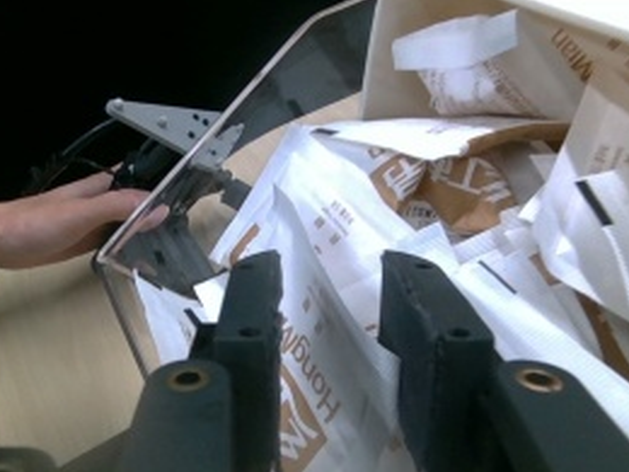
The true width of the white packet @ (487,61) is 2.4 centimeters.
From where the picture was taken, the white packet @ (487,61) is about 13.5 centimeters away.
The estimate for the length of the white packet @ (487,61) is 4.9 centimeters.
